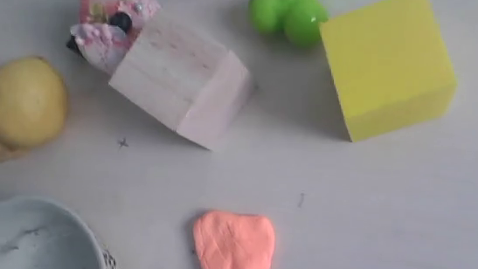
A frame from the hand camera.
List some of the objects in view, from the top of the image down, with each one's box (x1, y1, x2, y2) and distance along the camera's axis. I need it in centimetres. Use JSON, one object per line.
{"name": "pale pink block", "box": [109, 10, 255, 150], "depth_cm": 27.0}
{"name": "yellow ball", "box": [0, 57, 68, 149], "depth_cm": 31.7}

